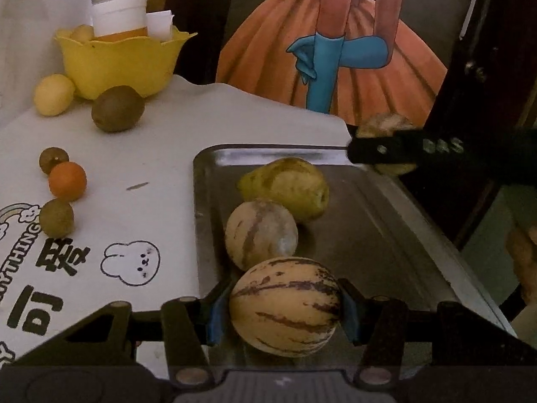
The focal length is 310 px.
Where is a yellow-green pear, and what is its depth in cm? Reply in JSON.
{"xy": [287, 187], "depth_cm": 21.6}
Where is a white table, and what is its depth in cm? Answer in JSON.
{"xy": [162, 153], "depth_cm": 30.0}
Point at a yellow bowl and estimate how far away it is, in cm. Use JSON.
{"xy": [120, 62], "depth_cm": 31.8}
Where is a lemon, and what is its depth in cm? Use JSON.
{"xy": [52, 95], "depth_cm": 29.3}
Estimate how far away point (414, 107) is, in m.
0.79
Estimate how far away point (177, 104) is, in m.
0.41
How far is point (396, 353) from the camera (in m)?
0.07
